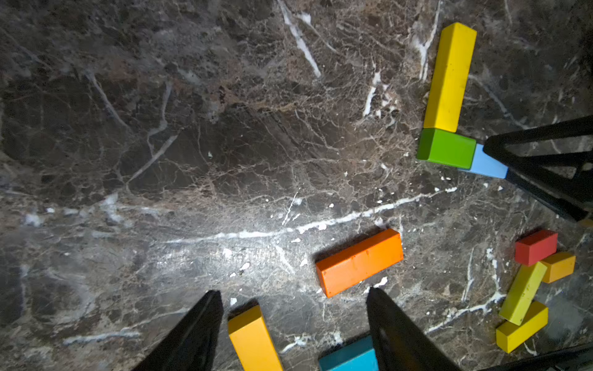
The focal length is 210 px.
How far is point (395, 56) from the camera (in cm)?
19.3
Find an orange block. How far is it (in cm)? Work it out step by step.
Location: (349, 267)
Endpoints: (320, 281), (401, 243)
Apparent size = √((401 - 320)² + (281 - 243)²) = 89 px
Actual size ≈ 9.0 cm
Distance = focal length · actual size / apparent size = 210 · 9.0 / 89 = 21.2 cm
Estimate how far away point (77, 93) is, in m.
0.131
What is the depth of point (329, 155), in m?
0.188
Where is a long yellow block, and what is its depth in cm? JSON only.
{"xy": [248, 330], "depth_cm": 17.3}
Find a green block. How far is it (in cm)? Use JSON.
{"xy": [447, 148], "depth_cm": 20.7}
